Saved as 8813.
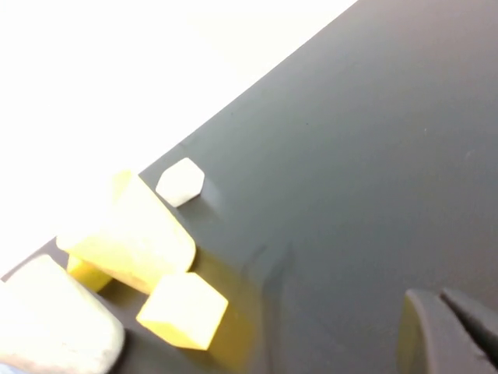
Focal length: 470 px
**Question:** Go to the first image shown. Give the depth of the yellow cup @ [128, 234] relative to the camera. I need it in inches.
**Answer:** 12.5 inches

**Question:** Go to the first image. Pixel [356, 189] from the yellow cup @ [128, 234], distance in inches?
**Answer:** 6.0 inches

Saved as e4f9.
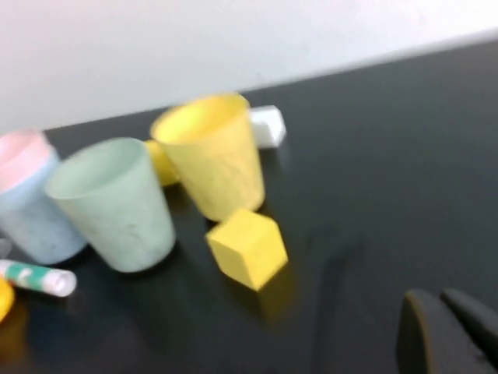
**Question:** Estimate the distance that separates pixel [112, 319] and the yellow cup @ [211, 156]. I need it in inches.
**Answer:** 5.1 inches

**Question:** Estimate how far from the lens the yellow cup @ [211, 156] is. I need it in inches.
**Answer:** 13.0 inches

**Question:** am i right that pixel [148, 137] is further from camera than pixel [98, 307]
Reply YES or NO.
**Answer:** YES

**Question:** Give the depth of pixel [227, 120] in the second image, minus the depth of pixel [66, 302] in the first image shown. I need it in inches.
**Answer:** 2.8 inches

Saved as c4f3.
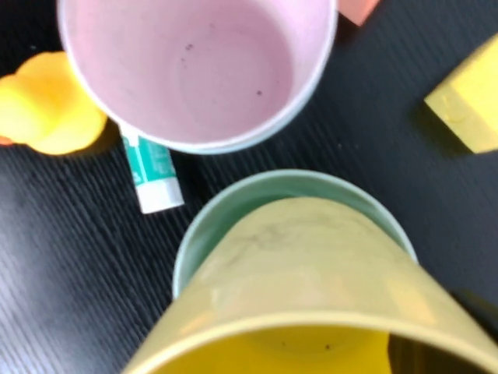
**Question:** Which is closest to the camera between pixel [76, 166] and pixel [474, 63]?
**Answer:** pixel [474, 63]

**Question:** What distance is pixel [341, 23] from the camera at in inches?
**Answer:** 9.3 inches

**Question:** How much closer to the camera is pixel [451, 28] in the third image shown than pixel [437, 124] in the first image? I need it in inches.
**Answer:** 2.1 inches

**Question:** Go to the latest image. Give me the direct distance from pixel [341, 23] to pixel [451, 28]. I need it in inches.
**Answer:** 2.1 inches

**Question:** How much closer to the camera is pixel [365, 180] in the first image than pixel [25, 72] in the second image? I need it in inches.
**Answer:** 12.9 inches

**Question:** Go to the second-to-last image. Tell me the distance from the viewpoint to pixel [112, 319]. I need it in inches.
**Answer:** 12.6 inches

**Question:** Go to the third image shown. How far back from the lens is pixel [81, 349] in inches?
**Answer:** 9.7 inches

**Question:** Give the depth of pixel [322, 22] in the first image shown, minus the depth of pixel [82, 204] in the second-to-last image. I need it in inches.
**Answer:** 8.4 inches

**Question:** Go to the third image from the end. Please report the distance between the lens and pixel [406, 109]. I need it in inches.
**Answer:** 12.4 inches

